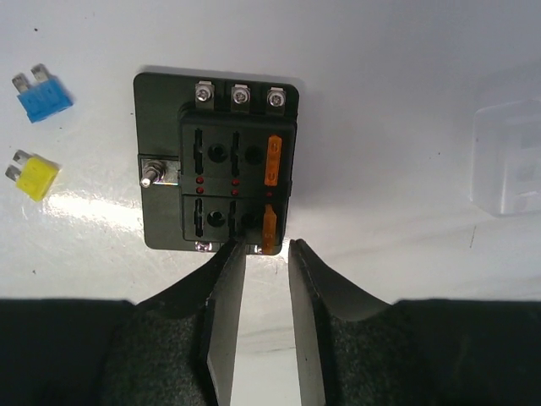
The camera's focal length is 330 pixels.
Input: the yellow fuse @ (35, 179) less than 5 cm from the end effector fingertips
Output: nope
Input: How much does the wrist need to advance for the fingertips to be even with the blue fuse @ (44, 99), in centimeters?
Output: approx. 4 cm
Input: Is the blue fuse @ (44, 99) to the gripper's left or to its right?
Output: left
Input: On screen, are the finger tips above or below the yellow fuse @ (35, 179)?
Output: below
